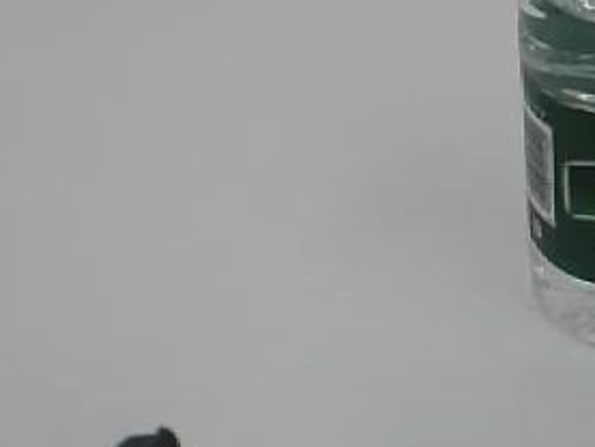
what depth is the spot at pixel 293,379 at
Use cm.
~29.7 cm
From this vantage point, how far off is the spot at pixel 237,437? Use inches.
~11.1 in
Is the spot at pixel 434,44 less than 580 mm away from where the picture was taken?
Yes
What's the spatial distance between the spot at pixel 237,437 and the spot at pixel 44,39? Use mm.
~267 mm
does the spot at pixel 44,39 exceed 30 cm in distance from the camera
Yes
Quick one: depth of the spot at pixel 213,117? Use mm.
~417 mm
